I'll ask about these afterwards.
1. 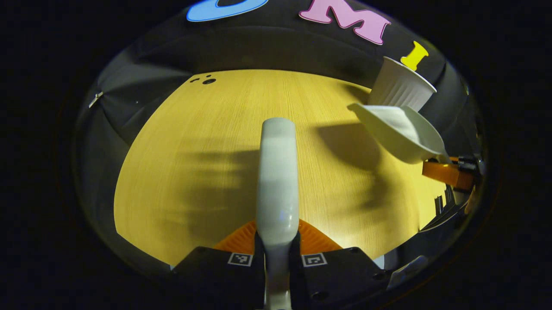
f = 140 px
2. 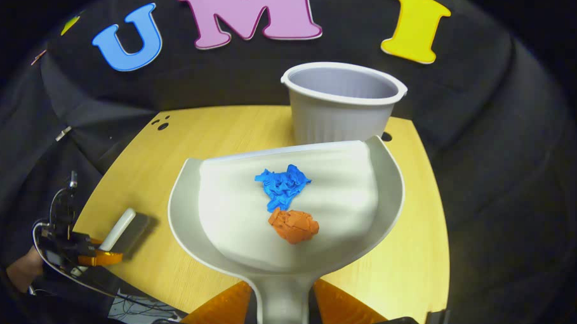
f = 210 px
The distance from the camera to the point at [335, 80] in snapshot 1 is 46.6 cm.
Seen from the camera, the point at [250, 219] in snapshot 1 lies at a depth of 18.0 cm.
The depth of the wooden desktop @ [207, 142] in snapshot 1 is 24.6 cm.
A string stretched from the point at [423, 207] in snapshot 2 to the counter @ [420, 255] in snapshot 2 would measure 8.6 cm.
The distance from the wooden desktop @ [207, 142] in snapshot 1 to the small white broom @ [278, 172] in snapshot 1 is 19.3 cm.
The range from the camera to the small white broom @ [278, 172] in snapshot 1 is 11.8 cm.
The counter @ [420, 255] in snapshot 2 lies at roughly 19.5 cm from the camera.
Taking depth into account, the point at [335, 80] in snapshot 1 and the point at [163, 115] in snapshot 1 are 65.6 cm apart.
